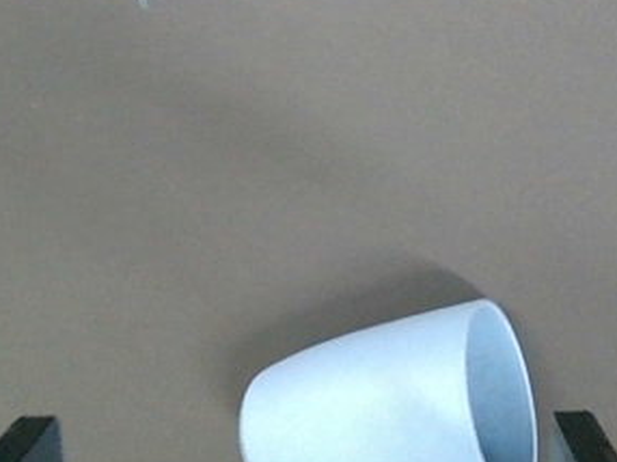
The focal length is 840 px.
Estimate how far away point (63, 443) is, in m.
0.423
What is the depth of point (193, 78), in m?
0.365
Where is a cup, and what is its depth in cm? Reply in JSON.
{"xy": [406, 413], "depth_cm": 28.8}
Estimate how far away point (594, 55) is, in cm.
32.0
